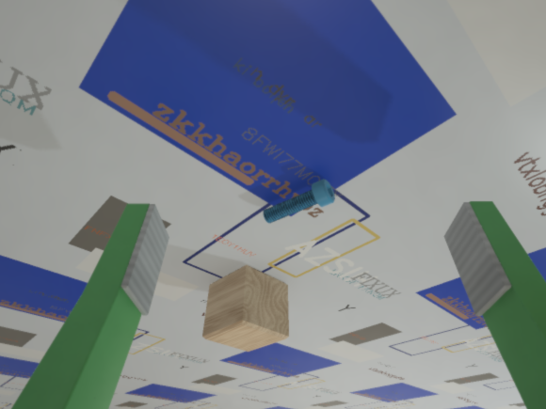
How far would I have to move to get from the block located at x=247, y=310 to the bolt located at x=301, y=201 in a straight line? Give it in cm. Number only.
6.3
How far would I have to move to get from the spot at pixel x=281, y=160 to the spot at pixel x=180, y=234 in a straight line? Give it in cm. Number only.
6.3
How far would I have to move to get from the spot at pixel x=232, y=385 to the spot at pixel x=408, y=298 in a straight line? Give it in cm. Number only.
25.5
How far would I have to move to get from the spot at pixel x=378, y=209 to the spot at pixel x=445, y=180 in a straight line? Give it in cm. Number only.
2.7
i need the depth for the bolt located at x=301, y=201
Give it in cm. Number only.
12.3
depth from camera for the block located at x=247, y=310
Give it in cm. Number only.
15.5
